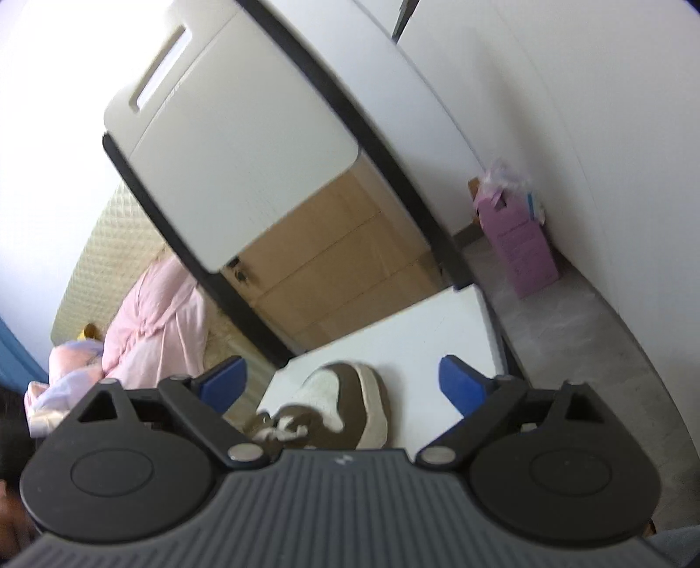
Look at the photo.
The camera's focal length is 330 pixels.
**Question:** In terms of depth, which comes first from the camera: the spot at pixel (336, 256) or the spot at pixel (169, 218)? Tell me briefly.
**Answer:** The spot at pixel (169, 218) is nearer the lens.

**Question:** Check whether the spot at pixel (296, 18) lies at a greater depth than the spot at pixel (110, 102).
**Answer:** Yes

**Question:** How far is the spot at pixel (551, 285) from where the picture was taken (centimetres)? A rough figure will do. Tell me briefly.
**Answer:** Around 75 cm.

